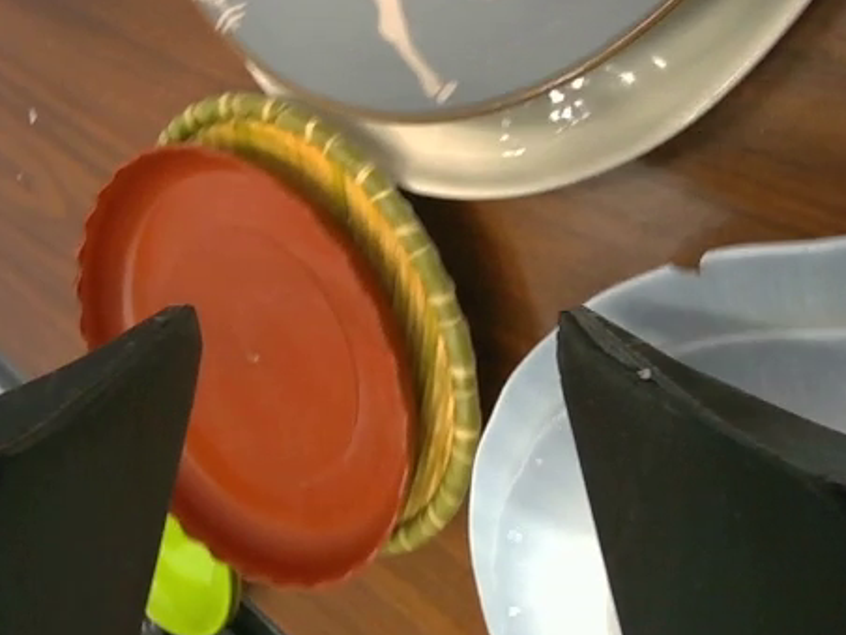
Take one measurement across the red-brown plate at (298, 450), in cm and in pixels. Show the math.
Real span ≈ 16.7 cm
Edge pixels: (150, 151), (361, 565)
Span in the image = √((361 − 150)² + (565 − 151)²) = 465 px
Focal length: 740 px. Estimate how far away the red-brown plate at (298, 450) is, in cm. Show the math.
Depth = focal length × real span / span in the image = 740 × 16.7 / 465 = 26.6 cm
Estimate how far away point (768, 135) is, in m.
0.166
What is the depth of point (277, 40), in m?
0.218
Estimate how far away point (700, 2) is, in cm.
15.4
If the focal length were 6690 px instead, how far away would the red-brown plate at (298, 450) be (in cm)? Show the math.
Depth = focal length × real span / span in the image = 6690 × 16.7 / 465 = 240.3 cm
